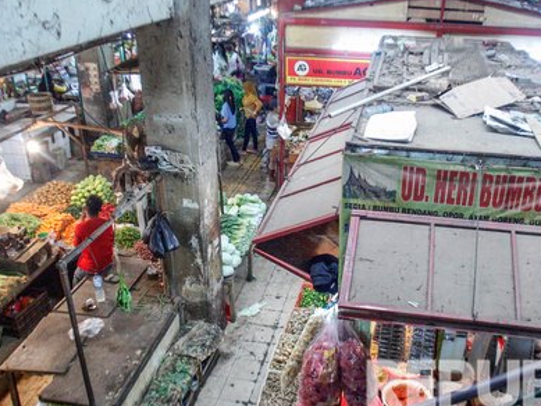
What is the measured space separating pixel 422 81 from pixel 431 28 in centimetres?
481

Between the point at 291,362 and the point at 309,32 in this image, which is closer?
the point at 291,362

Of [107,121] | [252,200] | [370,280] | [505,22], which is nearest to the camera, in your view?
[370,280]

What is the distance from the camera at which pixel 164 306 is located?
26.5 ft

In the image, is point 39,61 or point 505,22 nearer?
point 39,61

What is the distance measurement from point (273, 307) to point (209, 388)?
213 centimetres

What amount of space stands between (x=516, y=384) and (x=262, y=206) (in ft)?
30.3

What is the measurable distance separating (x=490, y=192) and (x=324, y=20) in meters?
6.82

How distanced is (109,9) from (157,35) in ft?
5.23

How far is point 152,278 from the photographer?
9.14 metres

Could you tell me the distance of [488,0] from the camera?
9759mm

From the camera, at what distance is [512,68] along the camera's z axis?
22.1 ft

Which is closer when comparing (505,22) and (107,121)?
(505,22)

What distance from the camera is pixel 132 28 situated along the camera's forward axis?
17.4 feet

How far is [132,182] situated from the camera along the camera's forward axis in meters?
7.26

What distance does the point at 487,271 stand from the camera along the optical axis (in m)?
3.71

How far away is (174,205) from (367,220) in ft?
12.2

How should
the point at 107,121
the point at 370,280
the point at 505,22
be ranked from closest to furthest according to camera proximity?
1. the point at 370,280
2. the point at 505,22
3. the point at 107,121

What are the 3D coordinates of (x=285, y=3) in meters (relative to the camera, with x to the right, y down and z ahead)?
(0.52, -5.97, 14.86)

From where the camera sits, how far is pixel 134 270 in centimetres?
909

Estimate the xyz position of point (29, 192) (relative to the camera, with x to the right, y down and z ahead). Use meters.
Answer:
(-6.05, -0.29, 13.39)

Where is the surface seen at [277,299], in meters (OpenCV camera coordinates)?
(0.18, 1.81, 9.51)

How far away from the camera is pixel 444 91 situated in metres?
5.66
